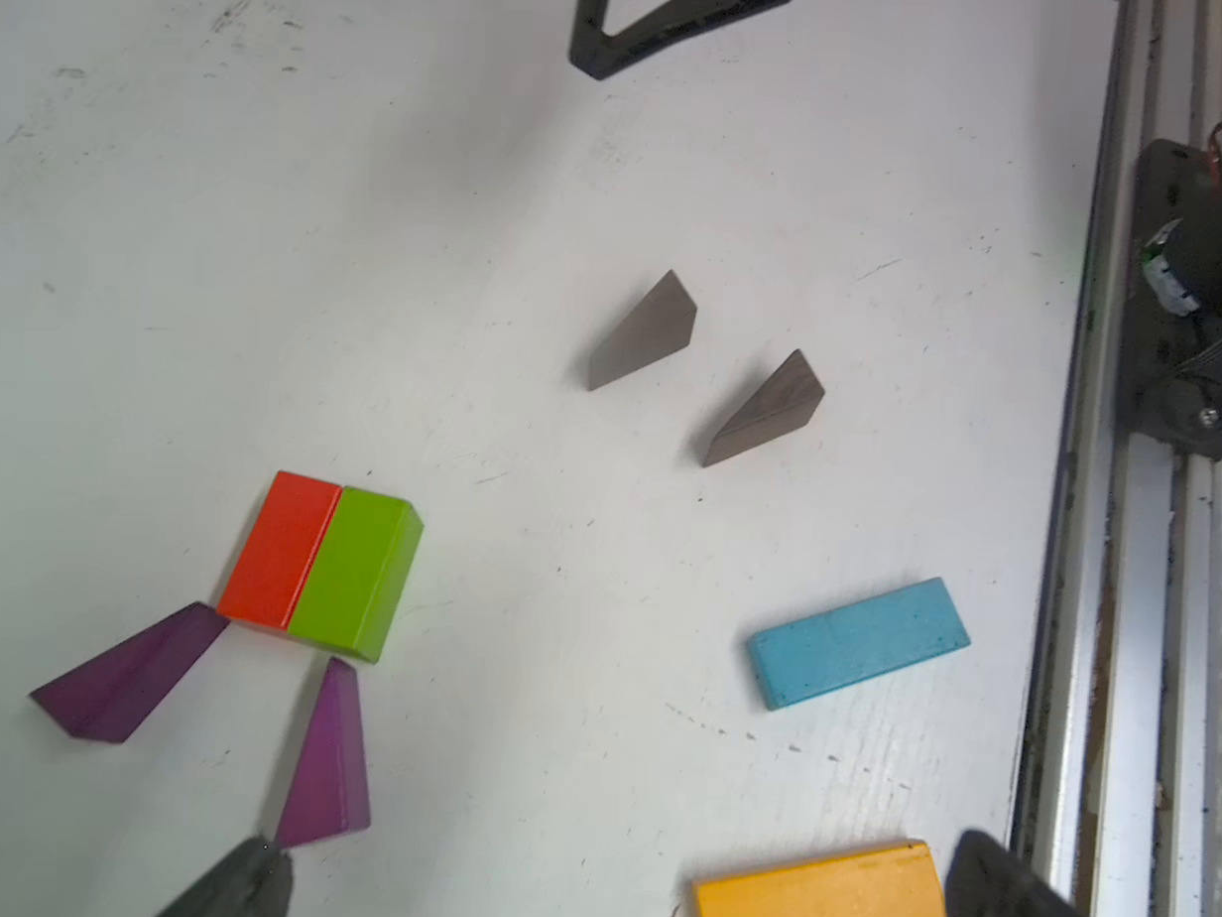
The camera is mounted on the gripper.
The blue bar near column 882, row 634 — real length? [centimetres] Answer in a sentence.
Based on the photo, the length of the blue bar near column 882, row 634 is estimated at 9.2 centimeters.
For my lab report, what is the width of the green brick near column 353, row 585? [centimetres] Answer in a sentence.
In reality, the green brick near column 353, row 585 is 3.6 centimeters wide.
